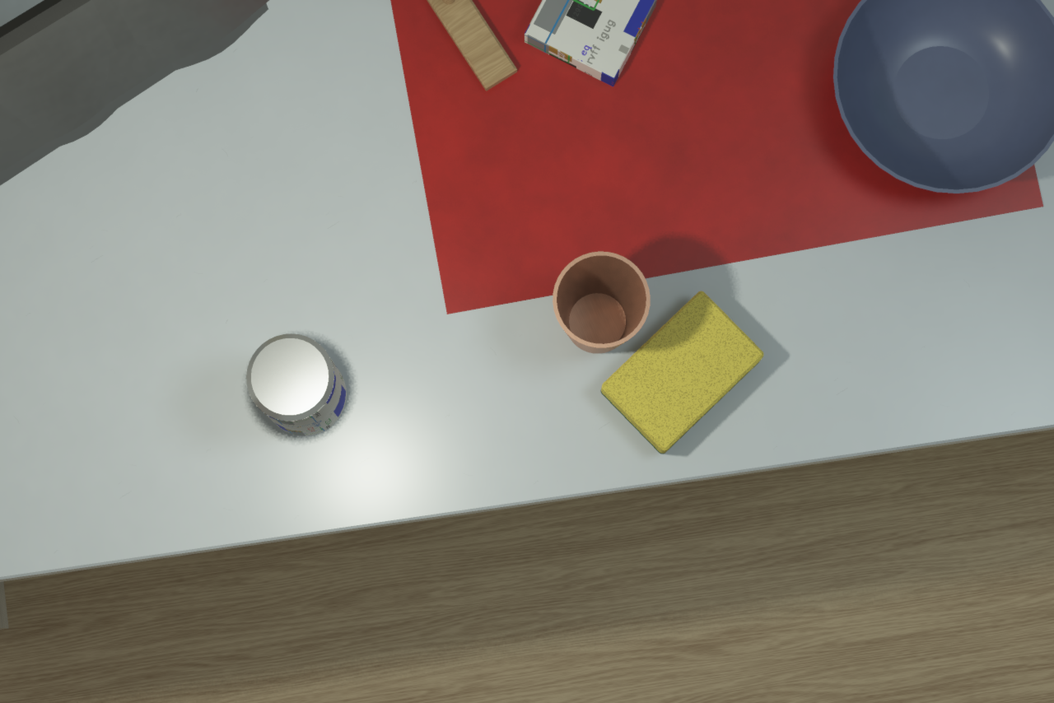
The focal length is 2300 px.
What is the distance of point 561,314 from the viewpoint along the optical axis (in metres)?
1.774

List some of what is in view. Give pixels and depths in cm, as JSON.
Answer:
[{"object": "cup", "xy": [601, 301], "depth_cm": 184.8}, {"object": "bowl", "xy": [949, 89], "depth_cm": 187.0}]

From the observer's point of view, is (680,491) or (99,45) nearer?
(99,45)

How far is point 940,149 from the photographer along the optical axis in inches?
73.29

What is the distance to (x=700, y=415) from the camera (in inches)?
71.08

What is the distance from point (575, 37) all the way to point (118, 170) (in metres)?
0.386

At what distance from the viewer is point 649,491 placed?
8.019 ft

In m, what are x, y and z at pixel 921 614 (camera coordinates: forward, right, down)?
(2.426, 0.416, 0.277)

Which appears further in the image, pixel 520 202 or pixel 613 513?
pixel 613 513

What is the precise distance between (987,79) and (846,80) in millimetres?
123

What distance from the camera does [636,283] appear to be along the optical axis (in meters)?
1.760

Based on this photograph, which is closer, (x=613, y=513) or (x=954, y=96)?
(x=954, y=96)

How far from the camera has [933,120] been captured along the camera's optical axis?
186.6cm

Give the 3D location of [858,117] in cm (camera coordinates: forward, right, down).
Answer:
(184.5, 26.6, -18.8)

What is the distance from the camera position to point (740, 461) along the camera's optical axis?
1.834 metres

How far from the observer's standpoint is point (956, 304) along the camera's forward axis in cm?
185.1

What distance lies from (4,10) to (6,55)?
0.506m

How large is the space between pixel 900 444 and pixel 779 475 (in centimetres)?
61.4
